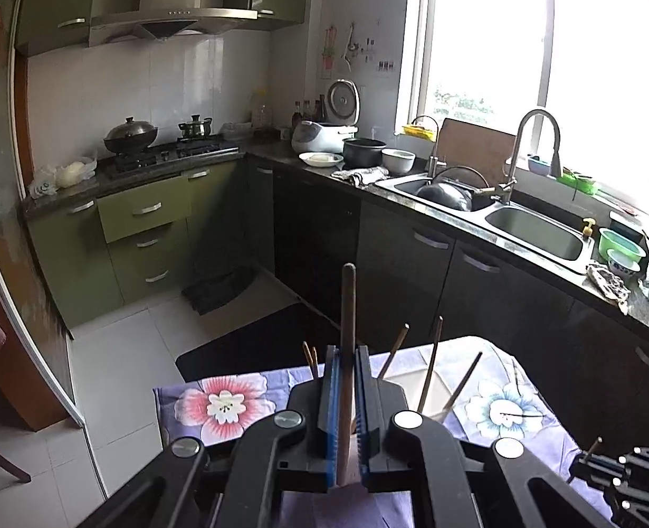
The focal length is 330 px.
the surface at (x=188, y=290) camera distance: 73.1in
the surface at (x=275, y=449) observed depth: 2.7in
camera distance difference the surface at (x=447, y=295) vs the surface at (x=372, y=512): 27.3in
distance between the surface at (x=440, y=200) and the surface at (x=372, y=512): 42.6in
the surface at (x=440, y=200) camera depth: 45.8in
